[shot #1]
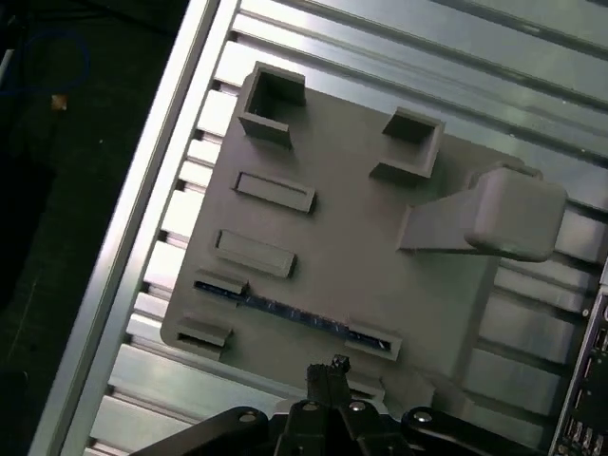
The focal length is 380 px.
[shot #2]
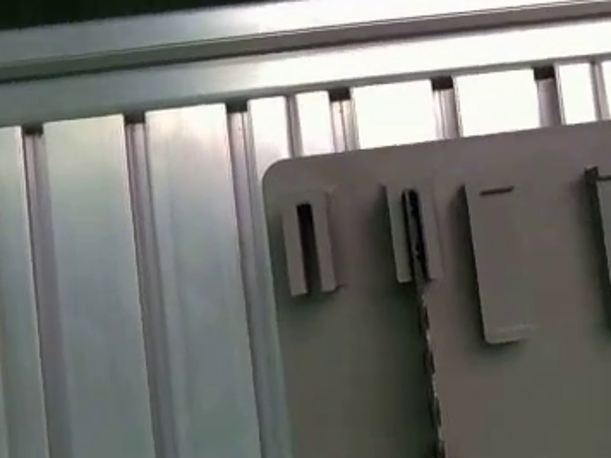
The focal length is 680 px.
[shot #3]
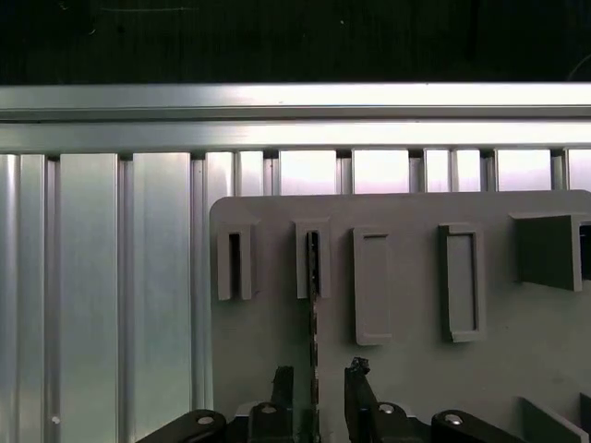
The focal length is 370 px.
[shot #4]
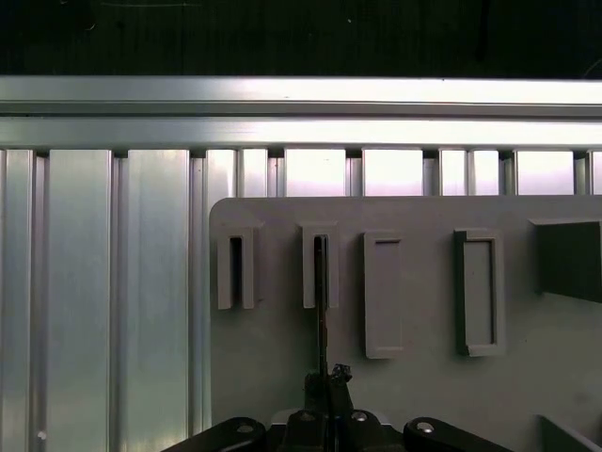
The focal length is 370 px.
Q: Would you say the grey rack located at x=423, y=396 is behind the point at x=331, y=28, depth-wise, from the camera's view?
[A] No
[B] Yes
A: A
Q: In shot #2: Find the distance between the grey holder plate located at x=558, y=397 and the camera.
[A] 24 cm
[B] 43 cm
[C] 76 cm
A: A
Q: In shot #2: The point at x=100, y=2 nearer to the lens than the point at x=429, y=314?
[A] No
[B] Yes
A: A
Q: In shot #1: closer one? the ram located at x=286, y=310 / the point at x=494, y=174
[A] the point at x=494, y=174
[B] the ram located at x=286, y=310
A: A
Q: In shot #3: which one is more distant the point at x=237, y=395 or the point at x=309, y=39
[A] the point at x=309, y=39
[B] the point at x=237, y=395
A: A
